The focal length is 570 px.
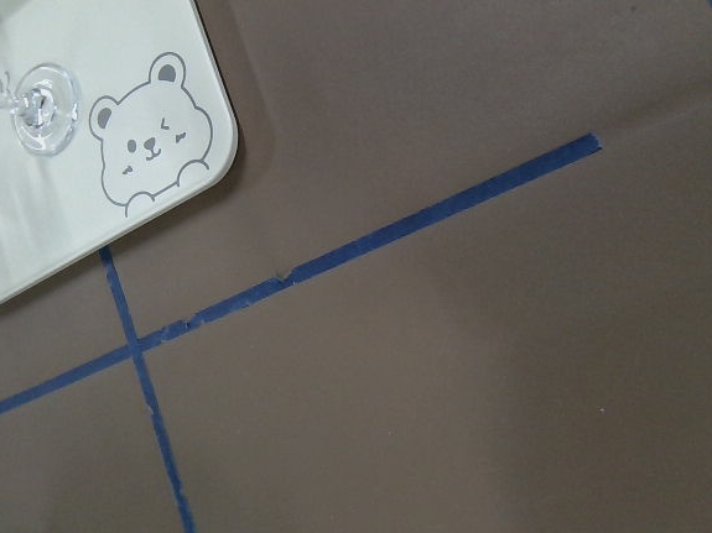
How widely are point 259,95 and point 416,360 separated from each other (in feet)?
0.63

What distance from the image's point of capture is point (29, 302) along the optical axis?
44.9 centimetres

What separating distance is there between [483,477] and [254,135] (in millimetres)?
244

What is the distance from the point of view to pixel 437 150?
316 millimetres

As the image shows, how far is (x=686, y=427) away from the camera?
27.2 centimetres

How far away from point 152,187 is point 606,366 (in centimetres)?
30.4

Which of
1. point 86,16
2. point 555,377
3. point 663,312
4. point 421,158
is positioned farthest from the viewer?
point 86,16

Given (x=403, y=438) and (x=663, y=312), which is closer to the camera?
(x=663, y=312)

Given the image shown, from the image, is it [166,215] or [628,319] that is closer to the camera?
[628,319]

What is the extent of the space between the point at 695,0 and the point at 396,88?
149 mm

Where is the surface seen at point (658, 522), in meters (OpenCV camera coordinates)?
(0.145, 0.123, 0.278)

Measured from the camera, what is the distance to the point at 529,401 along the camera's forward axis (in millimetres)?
300

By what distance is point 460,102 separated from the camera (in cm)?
31.0

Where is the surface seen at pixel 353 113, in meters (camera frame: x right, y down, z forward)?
(-0.001, -0.090, 0.336)

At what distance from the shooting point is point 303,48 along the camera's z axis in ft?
1.14

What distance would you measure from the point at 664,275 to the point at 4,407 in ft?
1.59

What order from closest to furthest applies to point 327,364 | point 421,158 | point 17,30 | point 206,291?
point 421,158 < point 327,364 < point 206,291 < point 17,30

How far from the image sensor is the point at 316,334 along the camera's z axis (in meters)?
0.35

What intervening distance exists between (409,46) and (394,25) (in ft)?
0.05

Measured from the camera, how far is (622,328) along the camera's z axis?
0.925ft

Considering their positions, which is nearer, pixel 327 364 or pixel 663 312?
pixel 663 312

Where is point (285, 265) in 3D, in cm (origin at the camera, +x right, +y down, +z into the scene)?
(-4.4, -0.1, 35.6)

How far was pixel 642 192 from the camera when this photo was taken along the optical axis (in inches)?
10.89
